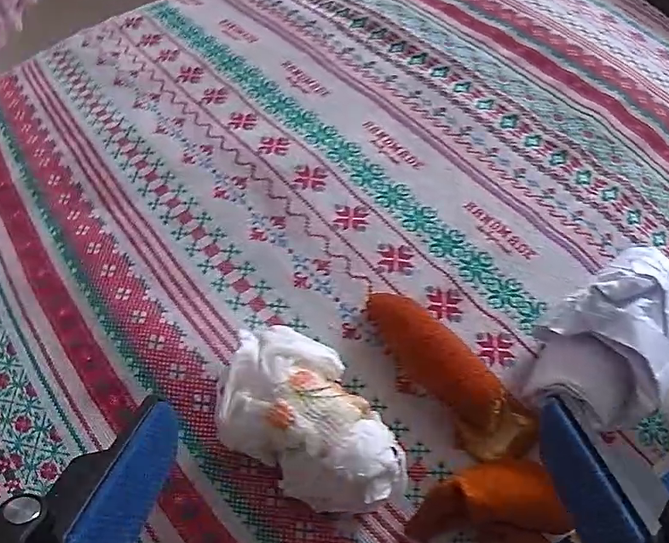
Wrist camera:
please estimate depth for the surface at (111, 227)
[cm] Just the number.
22.3
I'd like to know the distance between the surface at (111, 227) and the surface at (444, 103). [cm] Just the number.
18.7
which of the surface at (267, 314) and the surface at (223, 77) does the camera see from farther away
surface at (223, 77)
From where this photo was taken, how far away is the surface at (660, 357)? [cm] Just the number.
14.6
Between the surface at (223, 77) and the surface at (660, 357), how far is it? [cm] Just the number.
26.3
